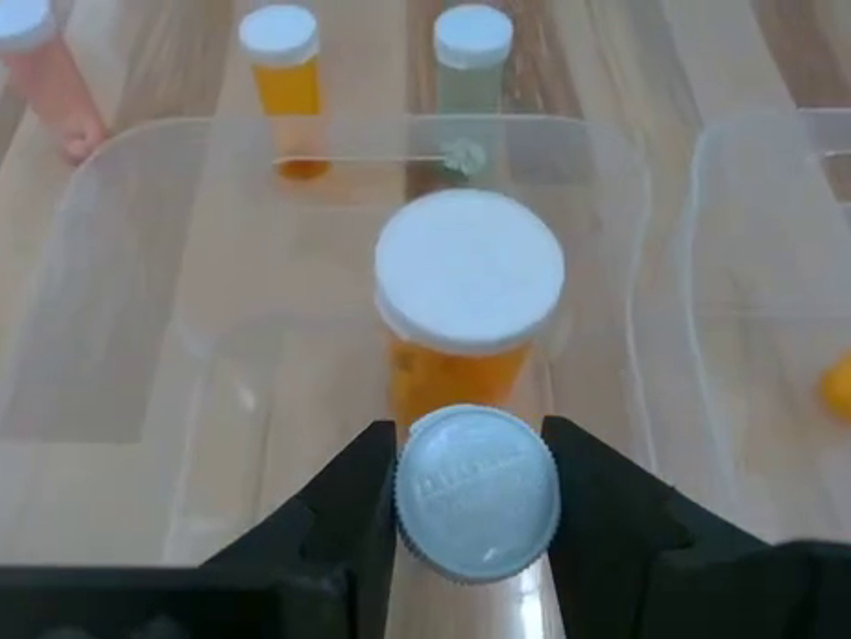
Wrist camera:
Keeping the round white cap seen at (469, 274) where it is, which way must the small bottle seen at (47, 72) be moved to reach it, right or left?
right
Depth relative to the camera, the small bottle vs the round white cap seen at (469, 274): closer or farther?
farther
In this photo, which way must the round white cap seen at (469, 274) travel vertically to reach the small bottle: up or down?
up
